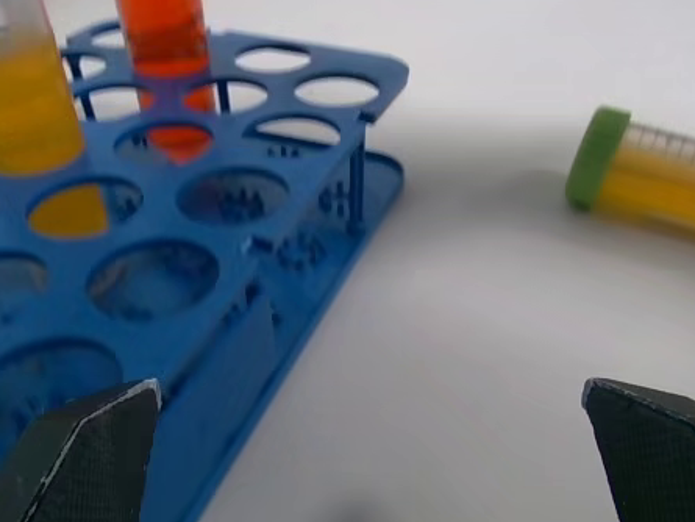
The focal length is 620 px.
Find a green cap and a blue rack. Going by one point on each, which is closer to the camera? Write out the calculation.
Green cap: pixel (608, 125), depth ≈ 21.1 cm
Blue rack: pixel (219, 263), depth ≈ 13.5 cm
Depths: 13.5 < 21.1
Closer: blue rack
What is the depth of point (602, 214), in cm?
21.9
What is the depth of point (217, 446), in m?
0.146
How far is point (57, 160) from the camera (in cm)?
16.9
